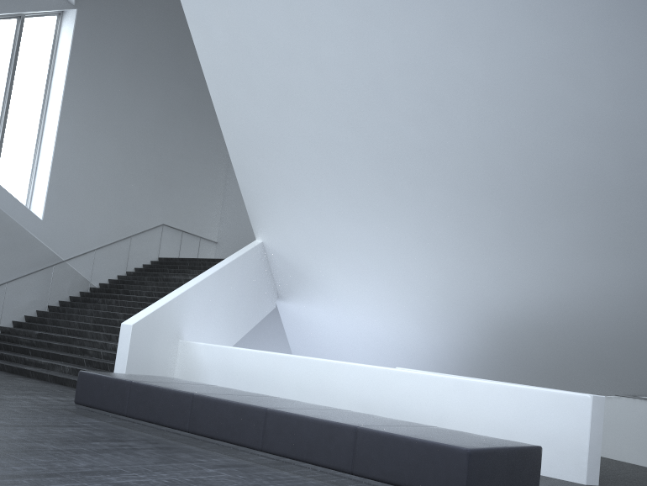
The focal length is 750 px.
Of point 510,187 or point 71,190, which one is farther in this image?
point 71,190

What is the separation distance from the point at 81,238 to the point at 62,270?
111 cm

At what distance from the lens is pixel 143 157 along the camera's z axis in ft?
76.1

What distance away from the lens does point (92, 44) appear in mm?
20906

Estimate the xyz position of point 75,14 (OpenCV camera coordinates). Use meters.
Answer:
(-6.76, -6.21, 20.29)

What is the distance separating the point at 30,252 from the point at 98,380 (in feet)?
35.8

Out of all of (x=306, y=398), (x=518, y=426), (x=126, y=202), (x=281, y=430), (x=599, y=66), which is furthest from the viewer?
(x=126, y=202)

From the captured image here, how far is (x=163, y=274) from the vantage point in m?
21.5

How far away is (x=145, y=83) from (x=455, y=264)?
1345 cm

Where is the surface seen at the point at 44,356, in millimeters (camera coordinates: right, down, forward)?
(-5880, 2378, 15485)

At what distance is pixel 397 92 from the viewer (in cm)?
1167

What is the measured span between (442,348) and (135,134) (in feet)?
39.7

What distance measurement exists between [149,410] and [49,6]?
14.4 metres

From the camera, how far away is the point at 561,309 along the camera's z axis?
1248 cm

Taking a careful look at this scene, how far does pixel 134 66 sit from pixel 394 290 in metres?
11.8

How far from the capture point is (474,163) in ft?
37.9

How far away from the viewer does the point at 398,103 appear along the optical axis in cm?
1182

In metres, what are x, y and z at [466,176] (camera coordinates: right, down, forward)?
(2.26, -1.04, 11.88)

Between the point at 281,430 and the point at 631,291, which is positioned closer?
the point at 281,430

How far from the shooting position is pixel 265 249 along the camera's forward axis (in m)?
18.5

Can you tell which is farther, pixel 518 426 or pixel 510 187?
pixel 510 187

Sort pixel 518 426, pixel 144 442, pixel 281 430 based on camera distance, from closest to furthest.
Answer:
1. pixel 281 430
2. pixel 144 442
3. pixel 518 426

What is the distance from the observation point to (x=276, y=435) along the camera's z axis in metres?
7.40
